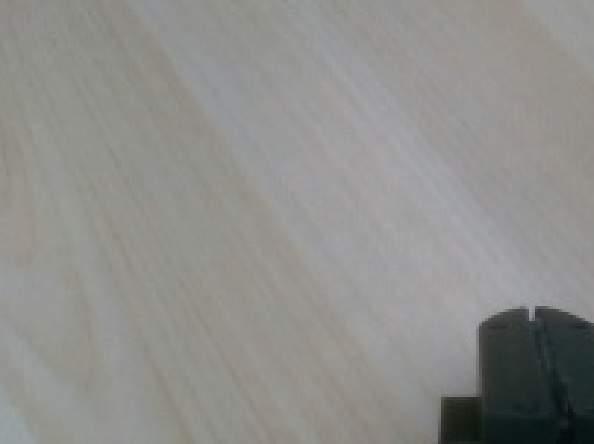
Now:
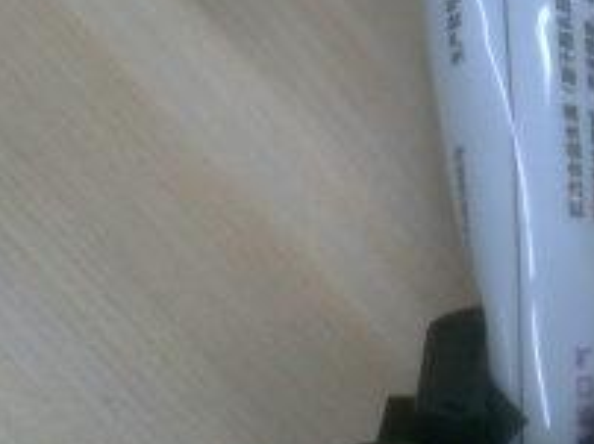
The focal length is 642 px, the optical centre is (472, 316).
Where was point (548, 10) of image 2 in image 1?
out of view
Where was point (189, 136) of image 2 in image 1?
out of view
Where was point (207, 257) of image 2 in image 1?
out of view
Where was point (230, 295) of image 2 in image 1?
out of view
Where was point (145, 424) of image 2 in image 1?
out of view
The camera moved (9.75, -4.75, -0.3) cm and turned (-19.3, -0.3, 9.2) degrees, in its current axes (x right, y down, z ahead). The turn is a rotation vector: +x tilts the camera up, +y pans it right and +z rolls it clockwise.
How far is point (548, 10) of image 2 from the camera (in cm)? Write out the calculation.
In image 1: out of view, so can't triangulate
Depth by eye ≈ 8.0 cm
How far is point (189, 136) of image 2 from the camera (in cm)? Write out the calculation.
In image 1: out of view, so can't triangulate
Depth by eye ≈ 13.2 cm
